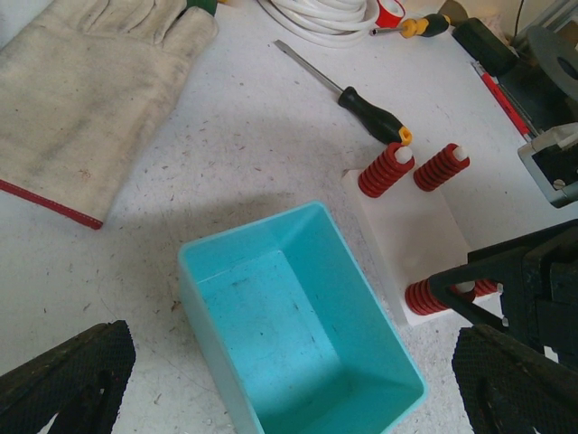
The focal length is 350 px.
> For this image, determine the depth of the surface at (343, 367). Tell me briefly.
27.5 centimeters from the camera.
> What's the range from the camera to the surface at (230, 285)? Tell me briefly.
Around 27.0 centimeters.
> Can you tell how far the surface at (164, 242) is from the camera? Tell me briefly.
I'd say 26.6 centimeters.
> For my depth test, please say which of the surface at (265, 20) and the surface at (262, 100) is the farther object. Tell me briefly.
the surface at (265, 20)
> How far away does the surface at (498, 257) sit from the point where this was shot? Tell me briefly.
Looks like 20.8 centimeters.
> What's the depth of the surface at (538, 292) in this frame? Tell me briefly.
Close to 18.4 centimeters.
